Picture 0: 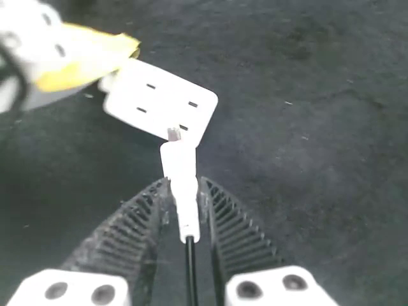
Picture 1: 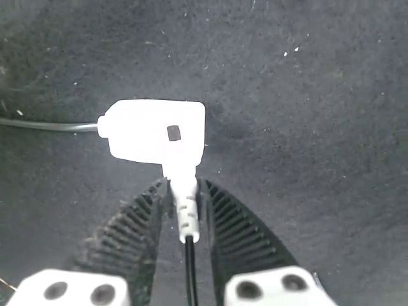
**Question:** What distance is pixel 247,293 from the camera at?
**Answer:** Its depth is about 3.0 in.

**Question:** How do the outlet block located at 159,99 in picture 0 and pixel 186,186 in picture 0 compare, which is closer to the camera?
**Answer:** Pixel 186,186 in picture 0 is in front.

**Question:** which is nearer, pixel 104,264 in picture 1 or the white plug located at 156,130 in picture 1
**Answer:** It looks like pixel 104,264 in picture 1 is nearer.

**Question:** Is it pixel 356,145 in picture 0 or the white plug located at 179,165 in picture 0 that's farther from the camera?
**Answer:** Pixel 356,145 in picture 0 sits farther back.

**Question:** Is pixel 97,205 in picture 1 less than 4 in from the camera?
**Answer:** no

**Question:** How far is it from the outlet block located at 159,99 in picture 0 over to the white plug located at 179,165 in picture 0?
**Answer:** It's about 1.6 in.

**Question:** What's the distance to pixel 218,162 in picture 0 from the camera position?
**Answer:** Pixel 218,162 in picture 0 sits about 6.5 in away.

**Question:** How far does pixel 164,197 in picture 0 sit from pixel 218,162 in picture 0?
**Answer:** Approximately 2.2 in.

